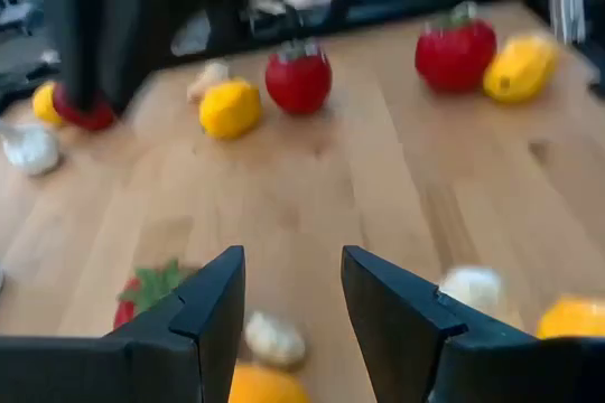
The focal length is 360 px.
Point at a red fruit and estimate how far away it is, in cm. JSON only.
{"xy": [299, 67], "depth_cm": 34.5}
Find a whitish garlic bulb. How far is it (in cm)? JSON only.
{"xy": [275, 340], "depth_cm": 20.3}
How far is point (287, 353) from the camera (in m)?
0.204
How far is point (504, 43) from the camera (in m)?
0.386
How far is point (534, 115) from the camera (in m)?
0.309
